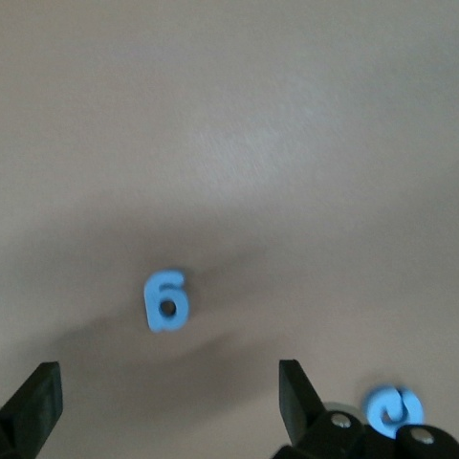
How far up or down in the gripper frame must the TCP shift to be aligned with the small blue foam letter at 164,286? I need it in cm.

up by 2.5

teleop check: sideways distance from claw to the small blue foam letter at 164,286? I need it in cm.

left by 0.5

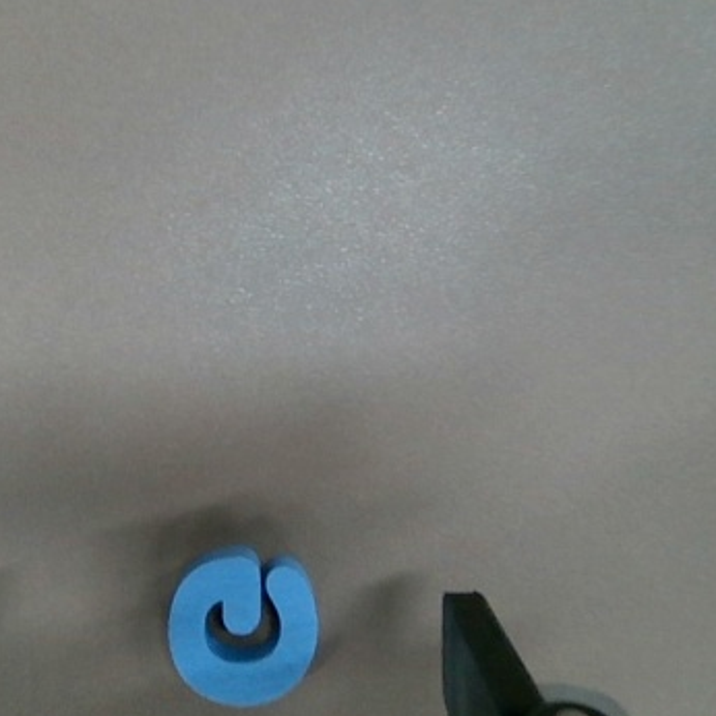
How far up or down in the gripper frame must the TCP shift to be aligned with the curled blue letter? I need it in cm.

down by 1.2

teleop check: sideways distance from claw to the curled blue letter? I need it in cm.

right by 0.6

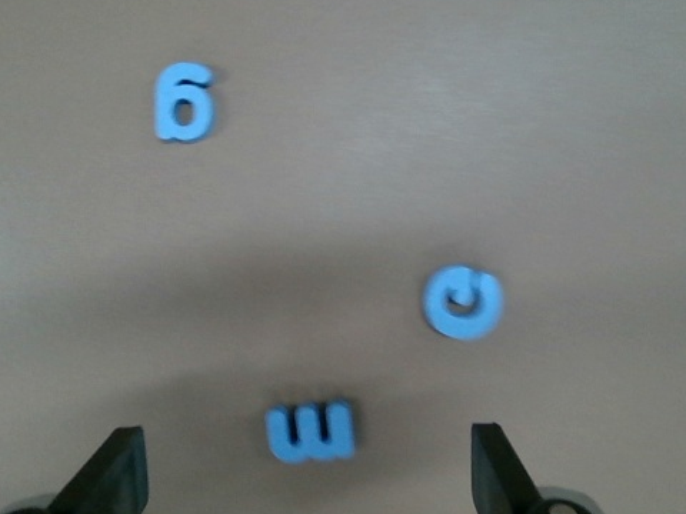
How far up or down in the gripper frame must the TCP shift to be aligned with the small blue foam letter at 182,83? I need it in cm.

up by 11.3

teleop check: sideways distance from claw to the small blue foam letter at 182,83? I need it in cm.

left by 5.7

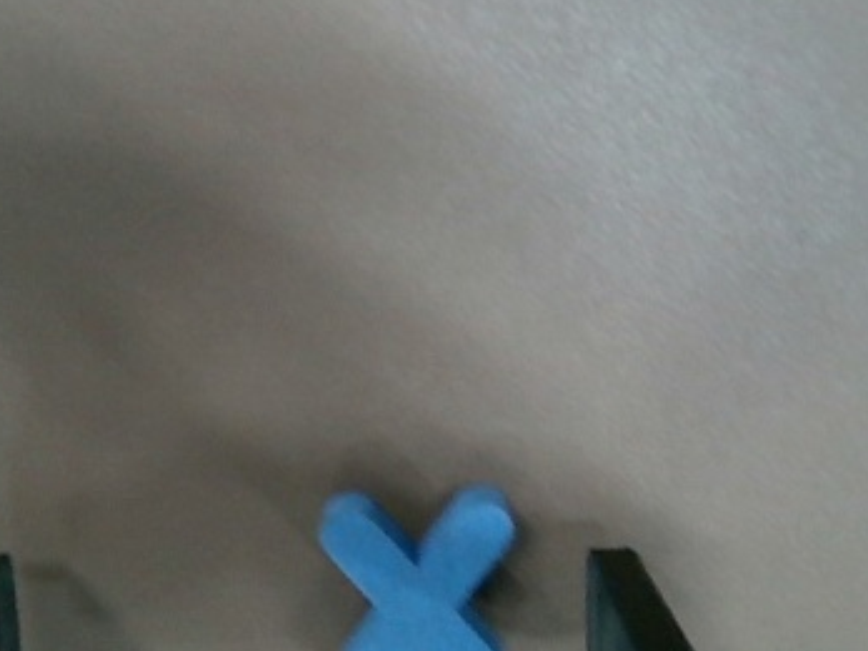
teleop check: sideways distance from claw to the blue plus-shape? I need it in cm.

right by 1.8

